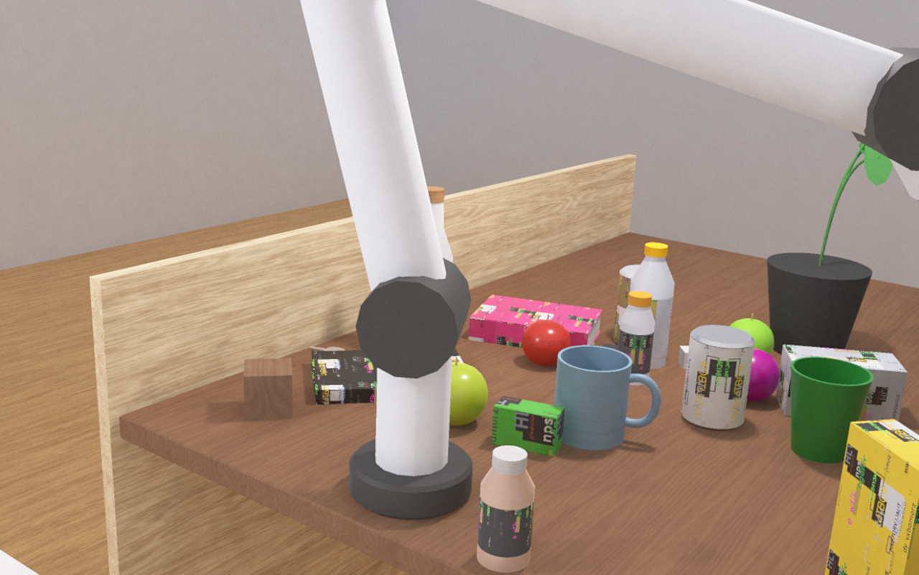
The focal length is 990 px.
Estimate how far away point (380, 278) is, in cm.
91.4
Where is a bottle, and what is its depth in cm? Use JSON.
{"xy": [506, 512], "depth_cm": 85.6}
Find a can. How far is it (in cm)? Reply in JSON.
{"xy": [717, 377], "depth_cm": 115.4}
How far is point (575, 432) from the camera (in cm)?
111.3
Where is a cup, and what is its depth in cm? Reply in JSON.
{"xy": [825, 405], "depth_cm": 108.0}
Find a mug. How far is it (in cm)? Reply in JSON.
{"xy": [598, 396], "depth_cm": 109.5}
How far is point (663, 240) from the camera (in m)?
2.08
